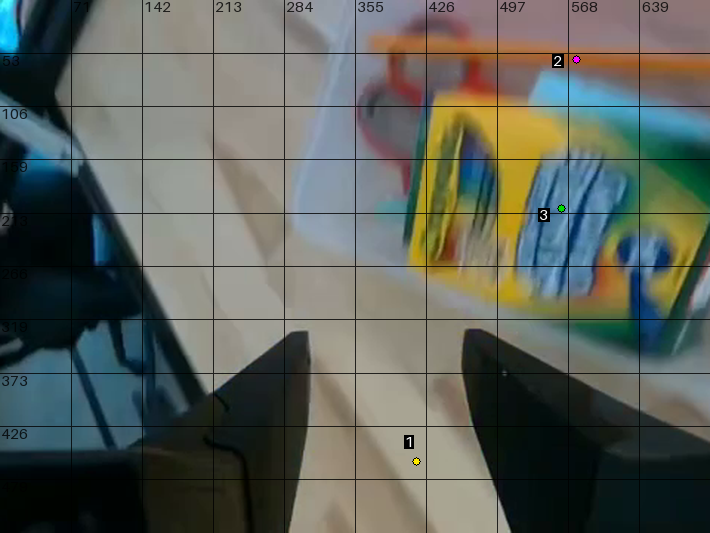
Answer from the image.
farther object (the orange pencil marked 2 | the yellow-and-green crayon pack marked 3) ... The orange pencil
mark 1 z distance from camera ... 0.237 meters
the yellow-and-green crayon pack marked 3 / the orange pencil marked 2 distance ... 0.083 meters
